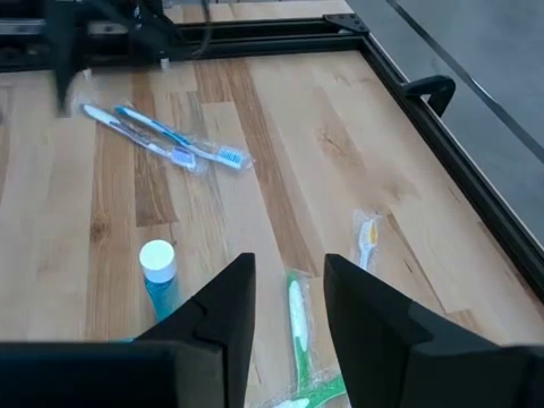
[request] If I'm looking through this camera, how far away is point (501, 44) (inches)?
[reply] 100.8 inches
[request] If you measured from the camera, would point (494, 285) or point (317, 76) be closer?
[reply] point (494, 285)
[request] whether point (483, 96) is farther from the viewer than point (377, 245)
Reply YES or NO.
[reply] YES
[request] Kindly provide the distance between point (193, 99) and point (494, 285). (Unit: inches)
[reply] 15.8 inches
